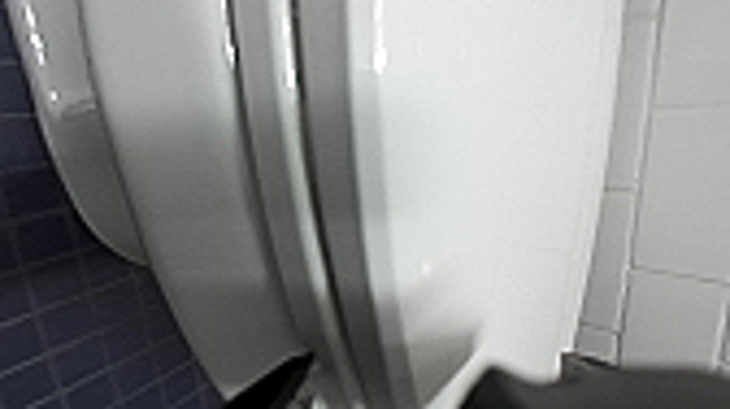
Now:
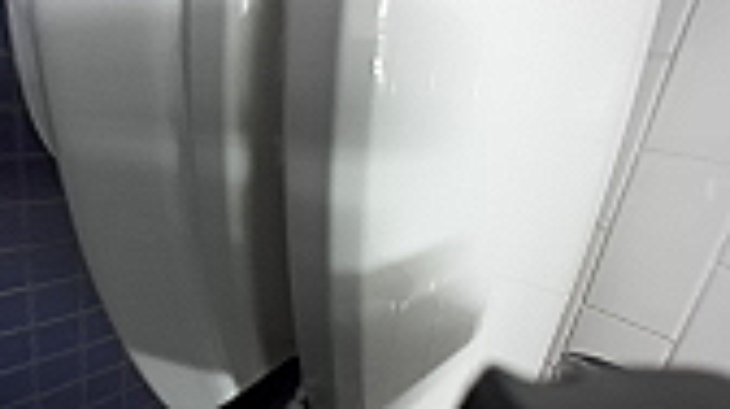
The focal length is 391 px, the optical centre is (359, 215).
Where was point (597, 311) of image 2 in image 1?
[646, 272]
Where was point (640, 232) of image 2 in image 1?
[670, 188]
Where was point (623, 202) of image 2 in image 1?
[645, 162]
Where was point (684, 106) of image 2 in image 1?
[683, 58]
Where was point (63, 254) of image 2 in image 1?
[131, 329]
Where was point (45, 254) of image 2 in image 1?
[116, 333]
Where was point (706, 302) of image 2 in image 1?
out of view
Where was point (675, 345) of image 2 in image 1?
out of view
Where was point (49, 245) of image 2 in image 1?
[118, 324]
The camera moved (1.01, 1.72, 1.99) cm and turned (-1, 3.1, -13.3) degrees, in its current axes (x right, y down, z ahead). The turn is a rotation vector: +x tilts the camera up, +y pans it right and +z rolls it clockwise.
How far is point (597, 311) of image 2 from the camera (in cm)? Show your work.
Same point in image 1: (646, 272)
Lens distortion: small
Corrected for the turn = (646, 272) rotated by (1, -3.1, 13.3) degrees = (595, 323)
Disparity in y = 323 - 311 = 12 px
Pixels from centre = 323 - 215 = 108 px
Depth = (focal length × move down - pixels from centre × move ahead) / disparity = (391 × 1.72 - 108 × 1.99) / 12 = (672.52 - 214.92) / 12 = 457.6 / 12 = 38.1 cm
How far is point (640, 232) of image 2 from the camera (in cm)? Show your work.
Same point in image 1: (670, 188)
Lens distortion: small
Corrected for the turn = (670, 188) rotated by (1, -3.1, 13.3) degrees = (636, 249)
Disparity in y = 249 - 232 = 17 px
Pixels from centre = 249 - 215 = 34 px
Depth = (focal length × move down - pixels from centre × move ahead) / disparity = (391 × 1.72 - 34 × 1.99) / 17 = (672.52 - 67.66) / 17 = 604.86 / 17 = 35.6 cm
